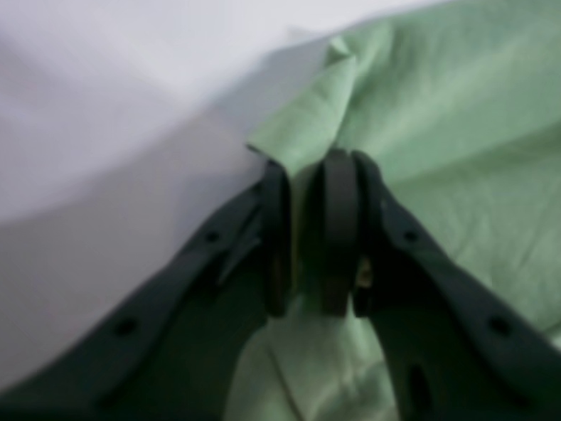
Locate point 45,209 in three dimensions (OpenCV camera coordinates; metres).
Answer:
(-0.067, 0.000, 0.117)

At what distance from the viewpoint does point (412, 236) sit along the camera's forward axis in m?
0.083

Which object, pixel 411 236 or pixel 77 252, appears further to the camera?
pixel 77 252

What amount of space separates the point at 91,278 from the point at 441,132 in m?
0.117

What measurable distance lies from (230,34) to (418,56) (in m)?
0.054

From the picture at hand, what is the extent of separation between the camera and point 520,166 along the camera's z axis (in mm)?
122

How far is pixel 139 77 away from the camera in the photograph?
108 mm

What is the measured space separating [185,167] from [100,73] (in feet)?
0.108

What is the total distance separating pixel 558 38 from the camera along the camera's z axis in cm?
11.2

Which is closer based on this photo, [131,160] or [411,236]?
[411,236]

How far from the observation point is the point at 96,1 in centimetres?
10.1

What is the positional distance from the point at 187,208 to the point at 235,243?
4.1cm

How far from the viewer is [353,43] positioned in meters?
0.111

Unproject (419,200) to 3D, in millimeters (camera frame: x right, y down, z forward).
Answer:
(45, -3, 120)

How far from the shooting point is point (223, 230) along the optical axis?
0.088 metres

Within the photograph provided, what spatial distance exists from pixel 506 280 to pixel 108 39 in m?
0.142

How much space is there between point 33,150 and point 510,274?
5.99 inches

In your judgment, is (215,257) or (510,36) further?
(510,36)

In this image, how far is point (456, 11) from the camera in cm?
11.0

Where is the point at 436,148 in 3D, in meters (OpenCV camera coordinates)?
(0.050, -0.020, 0.118)

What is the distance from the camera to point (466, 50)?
4.28 inches
